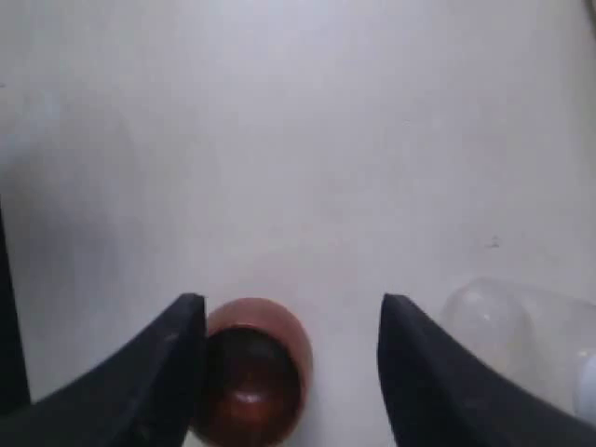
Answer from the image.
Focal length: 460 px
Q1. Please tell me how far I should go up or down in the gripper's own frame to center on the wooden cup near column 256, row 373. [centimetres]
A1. 13.6 down

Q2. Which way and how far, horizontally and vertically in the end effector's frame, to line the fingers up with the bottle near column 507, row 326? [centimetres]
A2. 14.1 right, 11.0 down

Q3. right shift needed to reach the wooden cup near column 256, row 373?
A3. No.

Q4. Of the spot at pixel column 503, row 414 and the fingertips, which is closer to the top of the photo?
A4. The fingertips.

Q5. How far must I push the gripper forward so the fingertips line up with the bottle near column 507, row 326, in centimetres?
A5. 15.5

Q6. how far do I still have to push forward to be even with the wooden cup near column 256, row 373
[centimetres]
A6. 14.1

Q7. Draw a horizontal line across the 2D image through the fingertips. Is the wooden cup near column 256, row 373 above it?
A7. No.

